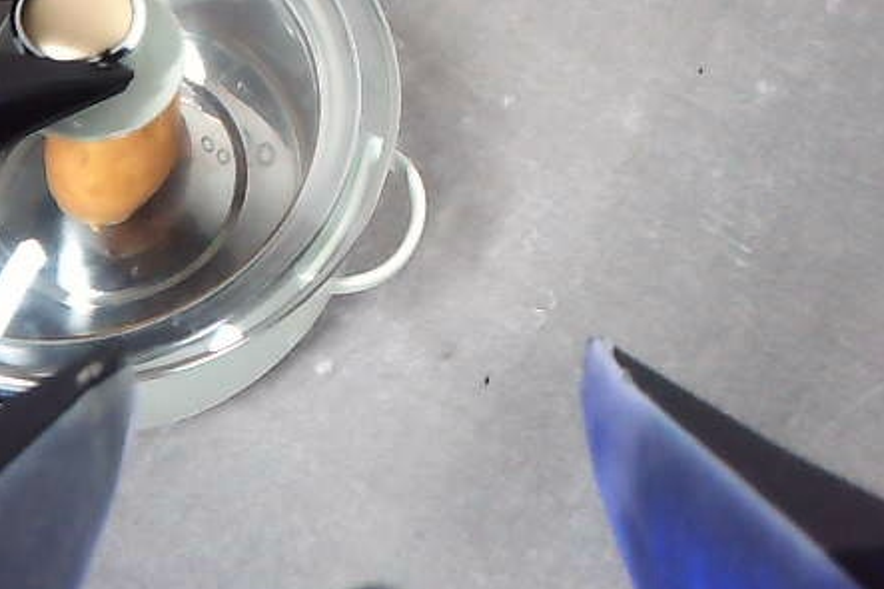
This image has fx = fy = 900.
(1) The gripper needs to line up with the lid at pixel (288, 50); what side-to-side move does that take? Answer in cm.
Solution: left by 3.2 cm
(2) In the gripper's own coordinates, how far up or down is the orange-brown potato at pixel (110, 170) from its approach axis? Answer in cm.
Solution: down by 6.4 cm
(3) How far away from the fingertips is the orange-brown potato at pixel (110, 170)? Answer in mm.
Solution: roughly 285 mm
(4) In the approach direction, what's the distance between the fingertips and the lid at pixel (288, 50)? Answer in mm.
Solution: roughly 290 mm
